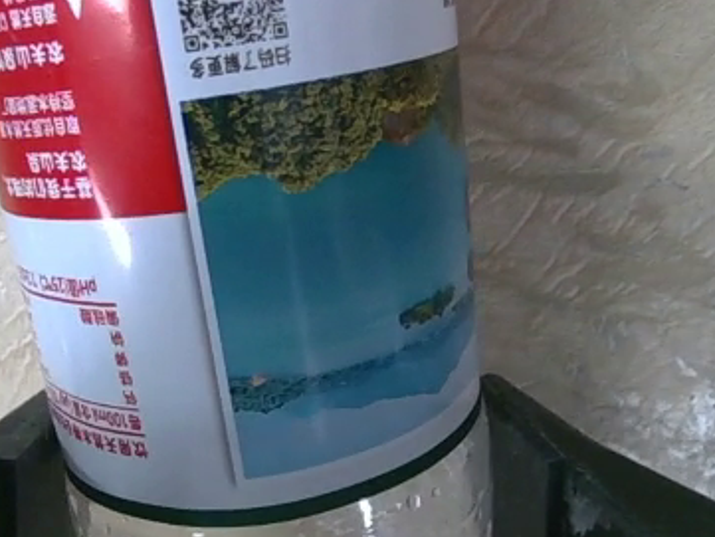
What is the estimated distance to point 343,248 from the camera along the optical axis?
0.093 metres

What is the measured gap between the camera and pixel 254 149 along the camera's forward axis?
3.44 inches

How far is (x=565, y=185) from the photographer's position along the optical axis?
0.464 feet

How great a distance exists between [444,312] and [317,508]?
0.028 meters

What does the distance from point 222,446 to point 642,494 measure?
0.046 metres

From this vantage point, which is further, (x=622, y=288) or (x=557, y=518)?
(x=622, y=288)

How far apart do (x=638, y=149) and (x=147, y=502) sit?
91 millimetres

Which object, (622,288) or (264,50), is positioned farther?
(622,288)

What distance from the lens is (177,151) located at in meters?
0.086

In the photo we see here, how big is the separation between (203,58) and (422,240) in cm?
3.2

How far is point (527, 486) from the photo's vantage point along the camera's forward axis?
0.110m

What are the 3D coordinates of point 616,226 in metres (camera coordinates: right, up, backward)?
(0.042, 0.007, -0.142)

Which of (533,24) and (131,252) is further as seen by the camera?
(533,24)

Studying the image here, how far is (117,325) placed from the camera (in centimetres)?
9.4

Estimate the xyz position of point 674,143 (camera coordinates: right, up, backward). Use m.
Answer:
(0.049, 0.019, -0.137)

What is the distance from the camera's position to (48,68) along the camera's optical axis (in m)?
0.086

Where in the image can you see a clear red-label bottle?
[248, 171]

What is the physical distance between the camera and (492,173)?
143 millimetres
